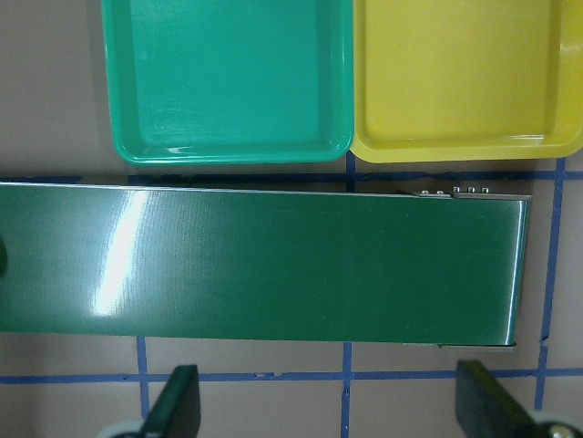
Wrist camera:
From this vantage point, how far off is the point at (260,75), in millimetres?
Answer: Close to 452 millimetres.
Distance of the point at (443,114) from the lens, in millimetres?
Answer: Approximately 464 millimetres.
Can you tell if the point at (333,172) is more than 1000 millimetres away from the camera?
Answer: no
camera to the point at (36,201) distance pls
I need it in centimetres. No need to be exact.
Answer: 40 centimetres, roughly.
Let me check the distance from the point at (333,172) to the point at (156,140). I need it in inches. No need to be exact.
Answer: Straight line: 8 inches.
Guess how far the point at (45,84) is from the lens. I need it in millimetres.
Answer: I'd estimate 455 millimetres.
